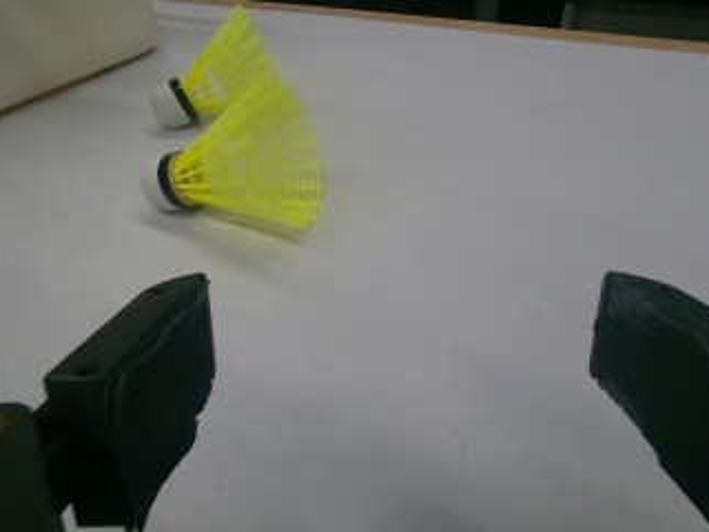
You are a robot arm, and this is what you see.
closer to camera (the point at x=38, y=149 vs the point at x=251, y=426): the point at x=251, y=426
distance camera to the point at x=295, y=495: 5.1 inches
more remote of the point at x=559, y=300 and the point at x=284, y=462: the point at x=559, y=300
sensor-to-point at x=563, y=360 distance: 6.2 inches
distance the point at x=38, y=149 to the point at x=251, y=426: 9.9 inches
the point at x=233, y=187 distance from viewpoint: 8.2 inches
